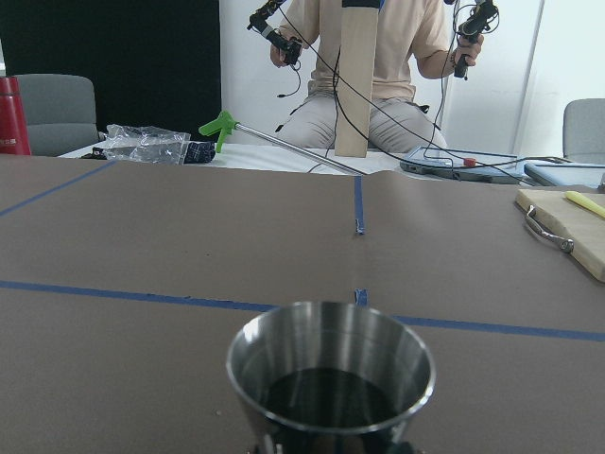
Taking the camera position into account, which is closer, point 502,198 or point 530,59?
point 502,198

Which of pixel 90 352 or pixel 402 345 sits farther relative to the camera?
pixel 90 352

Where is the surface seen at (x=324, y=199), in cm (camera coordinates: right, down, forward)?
(2.9, -4.1, 58.7)

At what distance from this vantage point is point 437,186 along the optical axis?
2.152 ft

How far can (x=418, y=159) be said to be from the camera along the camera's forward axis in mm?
1148

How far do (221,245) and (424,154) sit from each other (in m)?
0.911

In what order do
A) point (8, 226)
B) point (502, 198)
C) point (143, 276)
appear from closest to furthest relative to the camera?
point (143, 276) → point (8, 226) → point (502, 198)

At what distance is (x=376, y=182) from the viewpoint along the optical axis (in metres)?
0.663

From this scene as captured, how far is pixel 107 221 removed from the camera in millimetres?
489

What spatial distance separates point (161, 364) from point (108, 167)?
0.508 metres

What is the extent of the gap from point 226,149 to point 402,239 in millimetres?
960

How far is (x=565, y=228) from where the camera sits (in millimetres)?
466

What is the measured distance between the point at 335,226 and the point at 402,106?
1.212m

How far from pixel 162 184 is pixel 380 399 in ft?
1.842

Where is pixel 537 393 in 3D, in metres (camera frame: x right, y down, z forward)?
(0.138, 0.097, 0.259)

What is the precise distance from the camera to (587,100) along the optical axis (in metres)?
1.994

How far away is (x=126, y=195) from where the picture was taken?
574 mm

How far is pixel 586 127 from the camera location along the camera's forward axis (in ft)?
6.602

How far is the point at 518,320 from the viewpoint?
13.05 inches

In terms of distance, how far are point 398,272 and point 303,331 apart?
11.32 inches

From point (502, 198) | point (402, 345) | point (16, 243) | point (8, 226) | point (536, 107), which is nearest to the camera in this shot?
point (402, 345)

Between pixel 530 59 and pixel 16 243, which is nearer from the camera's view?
pixel 16 243

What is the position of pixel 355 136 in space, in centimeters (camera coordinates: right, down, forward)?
(15.2, -26.6, 126.0)
